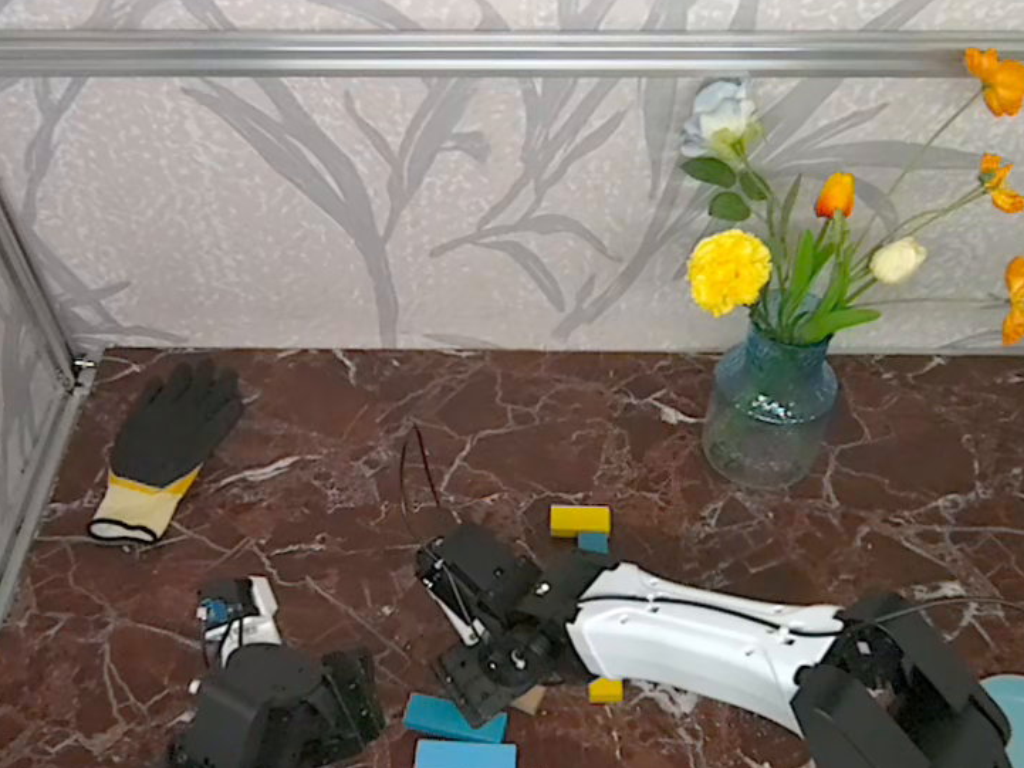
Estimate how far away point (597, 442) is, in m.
1.16
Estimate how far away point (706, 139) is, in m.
0.98
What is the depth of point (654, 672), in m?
0.65
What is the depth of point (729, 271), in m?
0.90
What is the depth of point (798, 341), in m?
1.02
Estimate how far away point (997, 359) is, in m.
1.24
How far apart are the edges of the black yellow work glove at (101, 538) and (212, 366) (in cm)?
24.4
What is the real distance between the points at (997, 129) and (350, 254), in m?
0.69
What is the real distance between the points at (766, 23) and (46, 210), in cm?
76.2
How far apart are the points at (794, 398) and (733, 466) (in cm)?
10.6
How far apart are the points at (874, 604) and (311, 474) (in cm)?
70.1
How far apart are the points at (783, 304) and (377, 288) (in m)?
0.47
